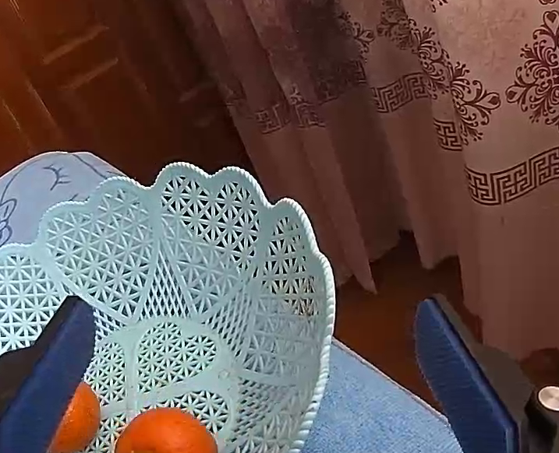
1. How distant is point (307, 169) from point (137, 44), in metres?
approx 0.537 metres
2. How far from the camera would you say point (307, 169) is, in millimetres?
Maybe 897 millimetres.
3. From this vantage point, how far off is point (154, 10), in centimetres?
It's about 103.2 centimetres away.
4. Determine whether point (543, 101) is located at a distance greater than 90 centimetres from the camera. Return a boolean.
false
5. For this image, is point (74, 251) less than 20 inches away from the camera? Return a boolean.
true
